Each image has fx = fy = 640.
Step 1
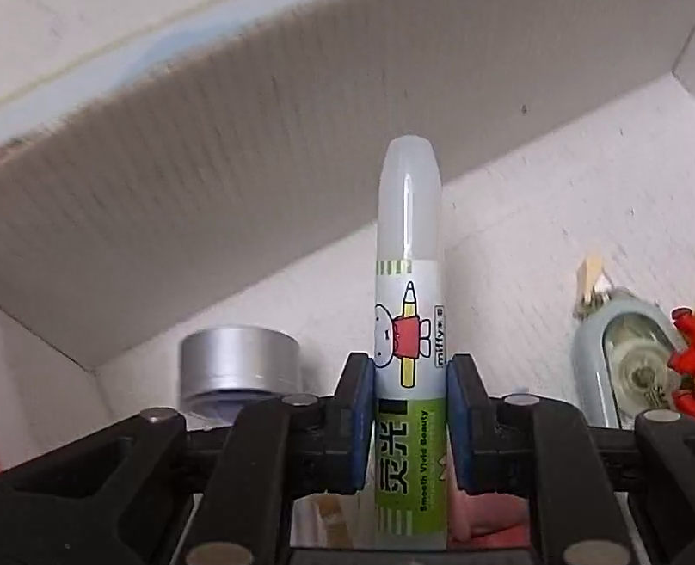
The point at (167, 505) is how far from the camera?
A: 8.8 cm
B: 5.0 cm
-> A
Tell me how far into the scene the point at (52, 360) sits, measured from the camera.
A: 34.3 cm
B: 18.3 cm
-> B
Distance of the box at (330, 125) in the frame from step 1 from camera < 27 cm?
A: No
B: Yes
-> B
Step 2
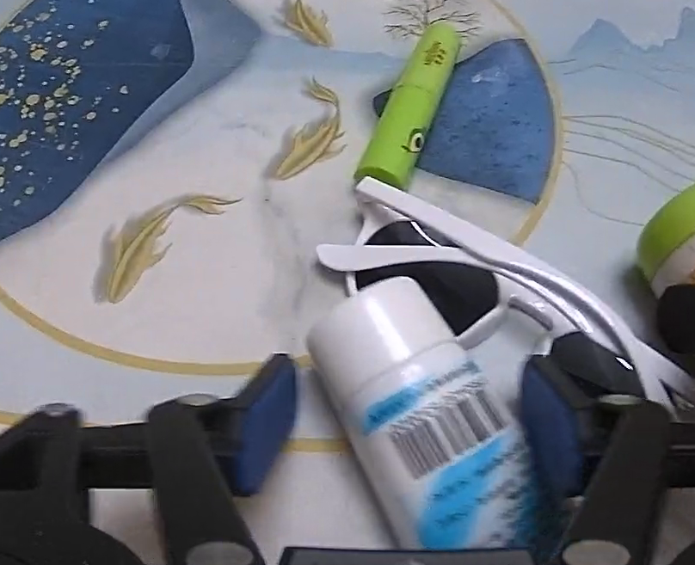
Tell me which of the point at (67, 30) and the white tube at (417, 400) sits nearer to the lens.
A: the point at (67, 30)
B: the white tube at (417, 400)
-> B
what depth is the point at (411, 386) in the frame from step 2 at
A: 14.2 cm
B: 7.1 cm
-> A
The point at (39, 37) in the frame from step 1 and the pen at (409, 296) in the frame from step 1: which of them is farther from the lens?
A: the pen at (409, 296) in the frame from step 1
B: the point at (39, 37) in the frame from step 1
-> B
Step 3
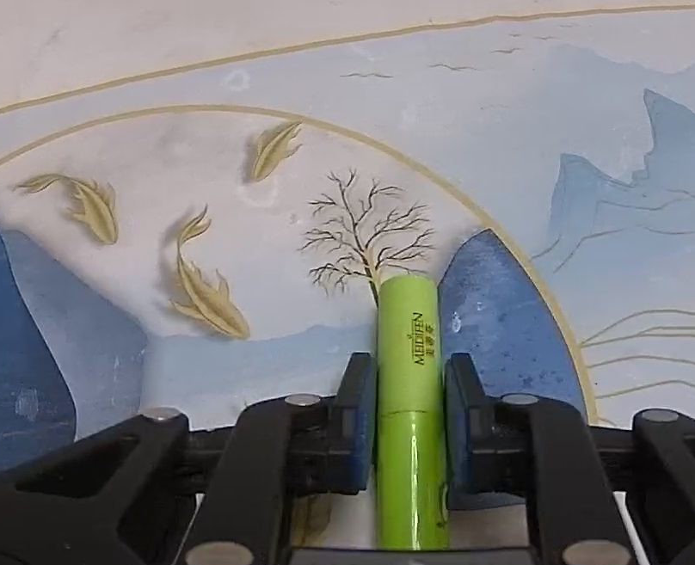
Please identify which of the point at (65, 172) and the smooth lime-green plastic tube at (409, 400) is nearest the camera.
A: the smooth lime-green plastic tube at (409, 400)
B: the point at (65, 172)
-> A
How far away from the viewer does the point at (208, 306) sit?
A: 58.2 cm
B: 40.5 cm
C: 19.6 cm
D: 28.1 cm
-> C
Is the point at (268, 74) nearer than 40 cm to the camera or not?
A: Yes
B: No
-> A
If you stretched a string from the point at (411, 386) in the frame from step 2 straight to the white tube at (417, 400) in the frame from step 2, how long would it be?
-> 0.4 cm
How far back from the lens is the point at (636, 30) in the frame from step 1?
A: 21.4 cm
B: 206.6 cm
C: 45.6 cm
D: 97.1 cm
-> A
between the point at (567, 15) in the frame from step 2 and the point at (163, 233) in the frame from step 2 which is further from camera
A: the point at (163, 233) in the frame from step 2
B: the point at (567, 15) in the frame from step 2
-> B
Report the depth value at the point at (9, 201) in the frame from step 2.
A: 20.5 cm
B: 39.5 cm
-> A
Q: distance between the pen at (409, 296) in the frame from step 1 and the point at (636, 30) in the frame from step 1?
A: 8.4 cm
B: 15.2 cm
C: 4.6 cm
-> B
